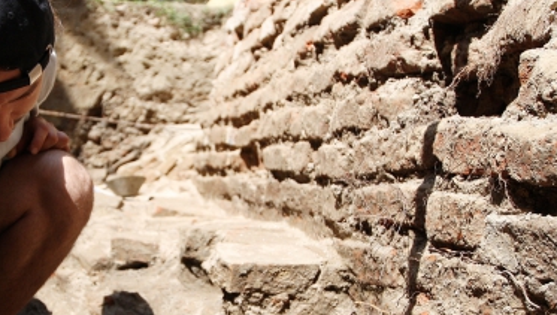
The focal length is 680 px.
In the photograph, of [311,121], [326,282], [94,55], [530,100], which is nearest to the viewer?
[530,100]

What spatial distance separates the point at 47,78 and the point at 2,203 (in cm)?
38

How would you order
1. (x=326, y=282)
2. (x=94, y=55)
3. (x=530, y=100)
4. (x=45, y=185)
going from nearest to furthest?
(x=530, y=100), (x=45, y=185), (x=326, y=282), (x=94, y=55)

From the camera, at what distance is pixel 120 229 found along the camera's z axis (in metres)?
3.37

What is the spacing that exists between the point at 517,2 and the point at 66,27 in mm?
5265

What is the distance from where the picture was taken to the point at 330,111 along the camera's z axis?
2530 millimetres

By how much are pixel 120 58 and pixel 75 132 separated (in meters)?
0.84

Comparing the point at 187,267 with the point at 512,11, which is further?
the point at 187,267

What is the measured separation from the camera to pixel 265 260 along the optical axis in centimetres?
224

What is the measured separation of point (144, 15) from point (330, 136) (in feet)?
14.9

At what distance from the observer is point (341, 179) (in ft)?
7.82

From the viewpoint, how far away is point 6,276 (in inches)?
71.3

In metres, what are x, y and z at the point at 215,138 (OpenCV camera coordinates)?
(-0.39, -0.12, 4.22)

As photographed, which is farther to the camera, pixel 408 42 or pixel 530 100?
pixel 408 42

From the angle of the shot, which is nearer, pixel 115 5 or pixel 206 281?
pixel 206 281

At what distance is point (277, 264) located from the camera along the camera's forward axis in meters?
2.20

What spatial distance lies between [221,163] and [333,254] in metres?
1.78

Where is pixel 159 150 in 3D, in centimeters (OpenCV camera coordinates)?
(-109, -7, 617)

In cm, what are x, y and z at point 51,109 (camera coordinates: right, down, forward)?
(-208, -45, 606)

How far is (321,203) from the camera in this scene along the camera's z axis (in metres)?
2.52

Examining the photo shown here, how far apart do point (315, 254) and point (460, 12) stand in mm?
897

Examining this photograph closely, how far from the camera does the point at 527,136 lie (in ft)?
4.99

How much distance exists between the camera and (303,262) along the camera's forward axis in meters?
2.23
